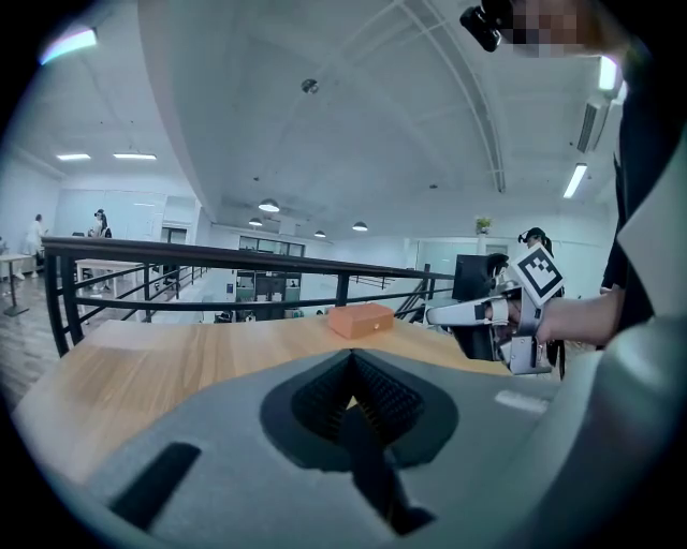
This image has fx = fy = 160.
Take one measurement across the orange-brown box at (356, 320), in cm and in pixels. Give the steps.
Actual span ≈ 28.0 cm
Endpoints: (327, 324), (394, 317)
Apparent span = sqrt((394 - 327)^2 + (324 - 317)^2) = 67 px
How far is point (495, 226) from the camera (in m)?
3.571
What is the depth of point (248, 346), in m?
0.388
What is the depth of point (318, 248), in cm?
793.4
